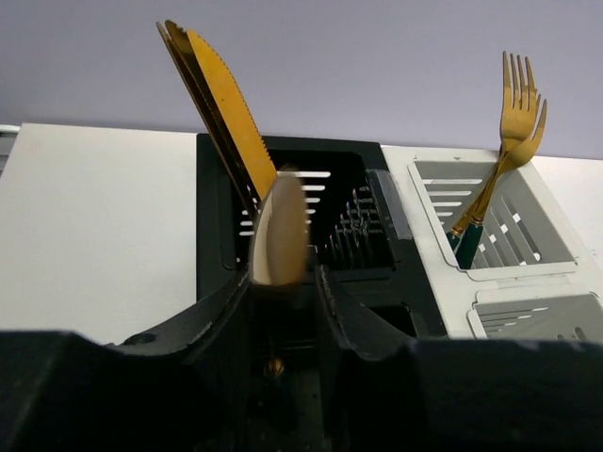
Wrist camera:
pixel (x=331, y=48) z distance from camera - 32.0 centimeters.
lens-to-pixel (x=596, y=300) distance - 18.7 centimeters.
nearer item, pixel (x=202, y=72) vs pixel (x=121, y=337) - Pixel (x=202, y=72).
